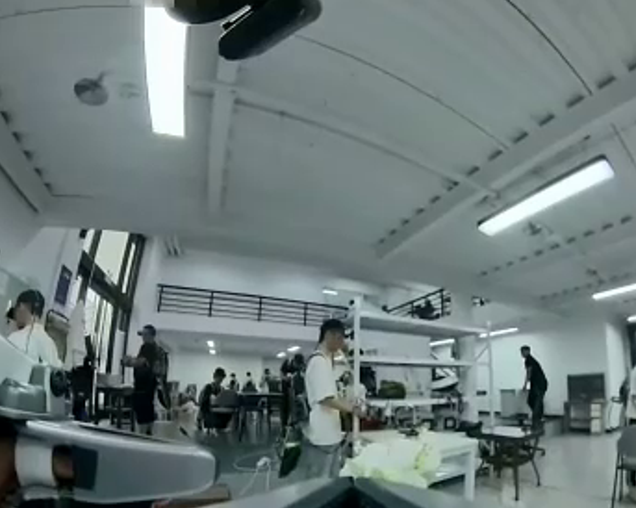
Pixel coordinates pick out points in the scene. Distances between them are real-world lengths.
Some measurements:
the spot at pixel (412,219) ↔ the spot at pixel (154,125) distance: 242.8 cm
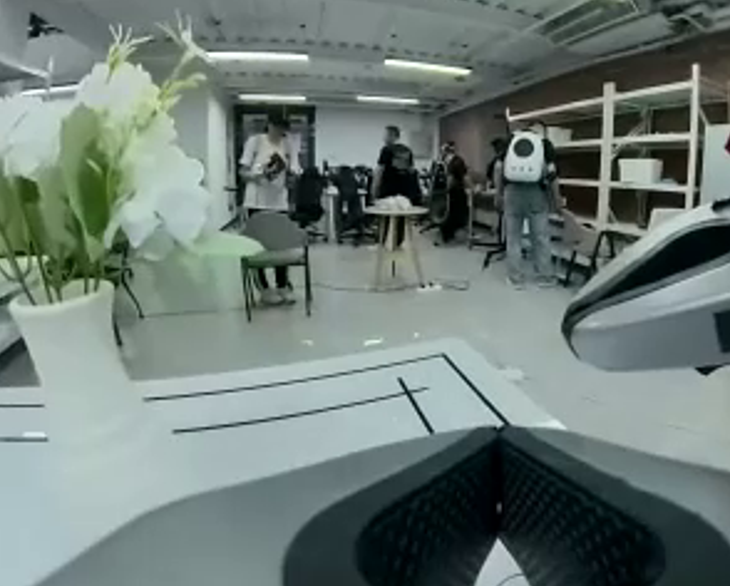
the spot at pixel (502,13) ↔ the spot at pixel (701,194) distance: 293.8 cm
